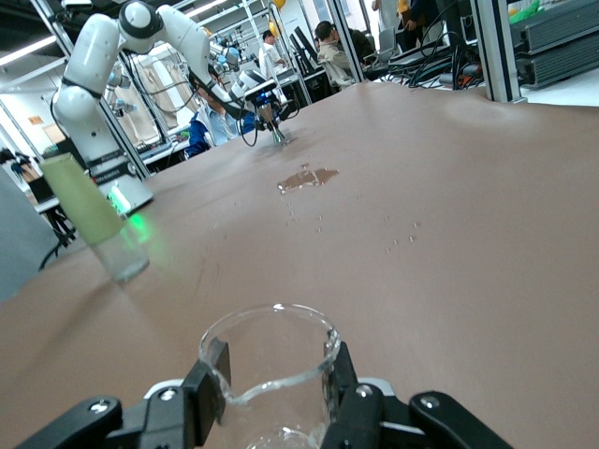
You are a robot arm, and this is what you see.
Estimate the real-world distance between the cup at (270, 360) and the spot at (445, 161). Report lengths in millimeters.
496 mm
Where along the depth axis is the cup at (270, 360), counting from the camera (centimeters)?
About 15.5 cm from the camera.
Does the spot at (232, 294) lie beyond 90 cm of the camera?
No.
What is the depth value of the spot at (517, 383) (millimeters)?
The spot at (517, 383) sits about 226 mm away.
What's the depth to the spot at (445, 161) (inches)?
22.1 in, roughly.
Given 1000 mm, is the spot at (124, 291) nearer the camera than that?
Yes.
